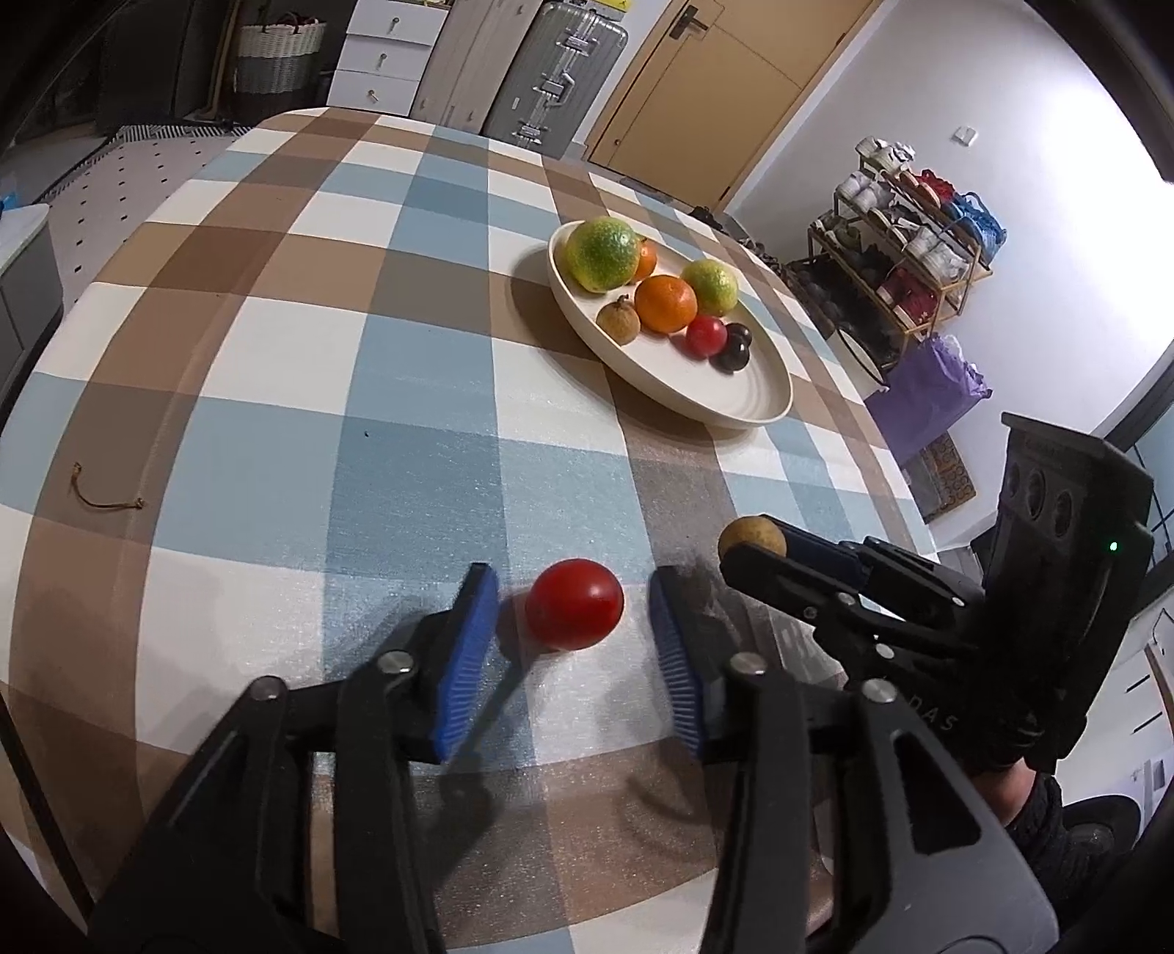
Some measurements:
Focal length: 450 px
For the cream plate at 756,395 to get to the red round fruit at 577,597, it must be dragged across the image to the left.
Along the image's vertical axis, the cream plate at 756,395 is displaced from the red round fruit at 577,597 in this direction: up.
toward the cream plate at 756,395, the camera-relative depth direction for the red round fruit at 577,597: farther
